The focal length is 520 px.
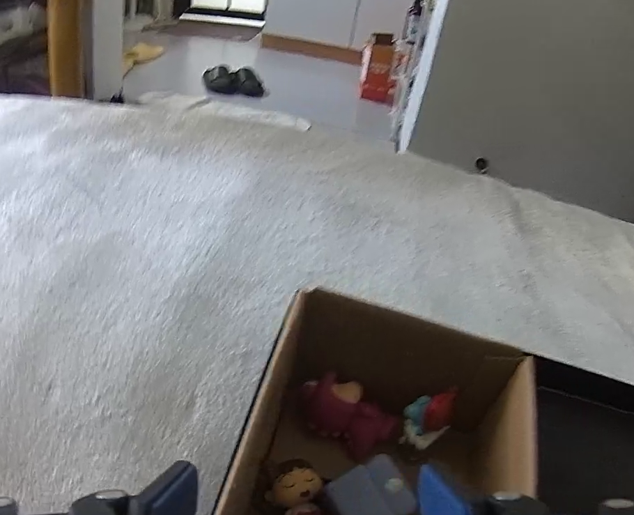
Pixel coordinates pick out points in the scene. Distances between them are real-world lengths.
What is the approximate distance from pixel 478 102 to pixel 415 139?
0.828ft

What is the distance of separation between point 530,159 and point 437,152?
0.322 metres

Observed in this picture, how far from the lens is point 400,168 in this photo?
0.731 metres

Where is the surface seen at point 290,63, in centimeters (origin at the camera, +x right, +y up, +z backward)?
(-13.0, 101.4, -255.6)

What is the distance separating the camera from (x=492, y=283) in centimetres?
55.4

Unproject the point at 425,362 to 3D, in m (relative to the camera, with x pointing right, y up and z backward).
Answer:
(0.071, -0.067, -0.330)

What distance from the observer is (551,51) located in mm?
1425

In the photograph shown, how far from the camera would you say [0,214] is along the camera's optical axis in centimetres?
51.3

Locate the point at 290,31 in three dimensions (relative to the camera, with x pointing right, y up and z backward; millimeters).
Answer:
(-137, 1255, -2673)

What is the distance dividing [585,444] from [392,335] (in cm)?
21.5

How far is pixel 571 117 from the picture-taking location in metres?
1.532

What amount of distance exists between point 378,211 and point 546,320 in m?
0.237

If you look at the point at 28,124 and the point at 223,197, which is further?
the point at 28,124

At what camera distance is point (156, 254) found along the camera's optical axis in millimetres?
491

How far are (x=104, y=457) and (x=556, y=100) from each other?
1654mm

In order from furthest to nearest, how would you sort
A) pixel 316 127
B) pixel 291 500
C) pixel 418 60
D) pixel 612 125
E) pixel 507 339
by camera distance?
pixel 316 127 → pixel 418 60 → pixel 612 125 → pixel 507 339 → pixel 291 500

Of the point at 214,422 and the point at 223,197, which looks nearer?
the point at 214,422

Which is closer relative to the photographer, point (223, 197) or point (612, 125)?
point (223, 197)

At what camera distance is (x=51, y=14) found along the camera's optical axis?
2.972 ft

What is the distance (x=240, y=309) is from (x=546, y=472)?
290 mm

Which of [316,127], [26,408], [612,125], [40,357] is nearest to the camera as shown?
[26,408]

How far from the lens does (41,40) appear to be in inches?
50.01

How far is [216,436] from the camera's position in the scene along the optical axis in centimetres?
33.8
